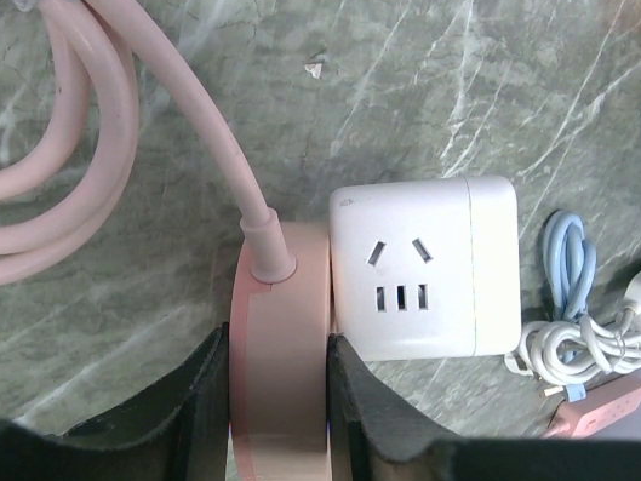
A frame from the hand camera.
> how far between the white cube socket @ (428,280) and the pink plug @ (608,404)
53.0 cm
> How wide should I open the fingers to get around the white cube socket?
5.6 cm
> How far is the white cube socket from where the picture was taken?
14.4 cm
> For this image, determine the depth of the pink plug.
54.6 cm
